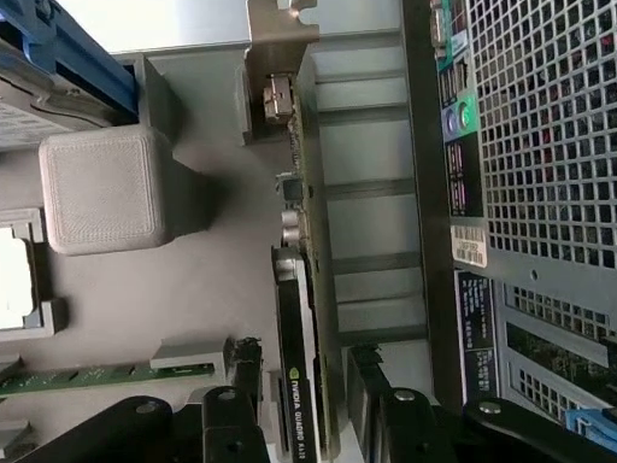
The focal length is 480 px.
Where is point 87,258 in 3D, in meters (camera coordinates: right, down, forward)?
(-0.115, 0.014, 0.239)

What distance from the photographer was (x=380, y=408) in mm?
107

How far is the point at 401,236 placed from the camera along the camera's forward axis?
0.844 ft

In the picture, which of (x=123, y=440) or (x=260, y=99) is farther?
(x=260, y=99)

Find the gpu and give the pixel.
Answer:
[304, 274]

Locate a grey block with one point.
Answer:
(105, 188)

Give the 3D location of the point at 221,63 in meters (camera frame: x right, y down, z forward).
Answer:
(-0.046, -0.088, 0.244)

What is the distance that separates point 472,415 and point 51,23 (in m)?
0.14

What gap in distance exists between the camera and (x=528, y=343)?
0.21m

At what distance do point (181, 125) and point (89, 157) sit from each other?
14.5 cm

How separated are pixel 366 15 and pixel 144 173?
0.19m

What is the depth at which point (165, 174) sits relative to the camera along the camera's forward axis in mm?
112

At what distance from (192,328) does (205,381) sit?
30 mm

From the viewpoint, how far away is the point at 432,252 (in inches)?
9.60

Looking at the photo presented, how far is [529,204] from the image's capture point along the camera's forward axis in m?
0.17

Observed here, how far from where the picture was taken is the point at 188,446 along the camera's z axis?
0.320 feet

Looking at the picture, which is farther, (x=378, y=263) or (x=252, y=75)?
(x=378, y=263)

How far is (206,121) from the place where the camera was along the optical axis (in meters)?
0.24

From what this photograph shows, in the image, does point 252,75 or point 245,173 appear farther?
point 245,173
